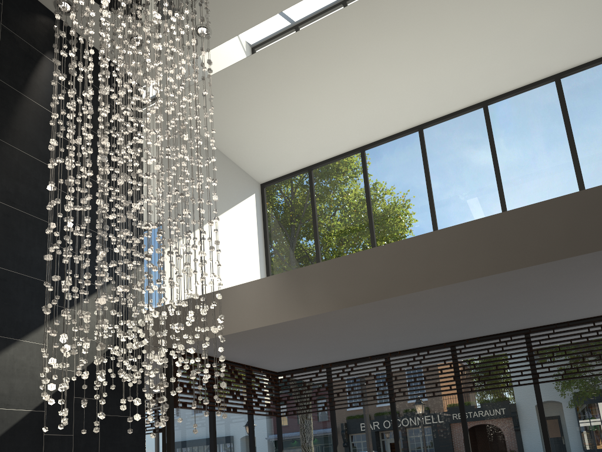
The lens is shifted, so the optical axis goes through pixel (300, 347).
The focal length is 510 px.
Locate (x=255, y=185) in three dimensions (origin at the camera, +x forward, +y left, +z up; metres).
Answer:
(8.09, 0.73, 2.60)

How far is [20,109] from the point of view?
14.6 ft

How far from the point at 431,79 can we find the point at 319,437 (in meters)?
4.82

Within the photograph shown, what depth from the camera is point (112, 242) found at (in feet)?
14.4

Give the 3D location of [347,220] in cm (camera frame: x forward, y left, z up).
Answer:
(741, -67, 185)

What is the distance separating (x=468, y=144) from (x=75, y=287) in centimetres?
553

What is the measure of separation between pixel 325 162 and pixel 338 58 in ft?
6.48

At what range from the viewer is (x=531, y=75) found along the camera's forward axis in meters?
6.31

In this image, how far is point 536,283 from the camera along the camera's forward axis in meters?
4.35

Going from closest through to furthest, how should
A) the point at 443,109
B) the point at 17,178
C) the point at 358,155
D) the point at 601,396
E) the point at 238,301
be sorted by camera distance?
the point at 17,178, the point at 238,301, the point at 601,396, the point at 443,109, the point at 358,155

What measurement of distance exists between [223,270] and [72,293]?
99.8 inches

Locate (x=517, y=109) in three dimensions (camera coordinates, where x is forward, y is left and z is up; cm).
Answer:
(650, -278, 305)

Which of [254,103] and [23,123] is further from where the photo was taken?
[254,103]

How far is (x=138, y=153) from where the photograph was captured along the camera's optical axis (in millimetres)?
4589

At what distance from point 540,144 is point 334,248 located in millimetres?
2937

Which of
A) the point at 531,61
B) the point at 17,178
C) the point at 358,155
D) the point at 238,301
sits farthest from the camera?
the point at 358,155

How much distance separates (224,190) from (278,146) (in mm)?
1025

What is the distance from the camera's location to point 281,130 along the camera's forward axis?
6975 millimetres

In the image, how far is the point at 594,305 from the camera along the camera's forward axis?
5195 millimetres

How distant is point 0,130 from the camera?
4.24 metres

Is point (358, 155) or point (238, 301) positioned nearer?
point (238, 301)

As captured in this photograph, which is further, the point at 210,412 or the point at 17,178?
the point at 210,412

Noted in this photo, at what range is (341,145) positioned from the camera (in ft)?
24.3
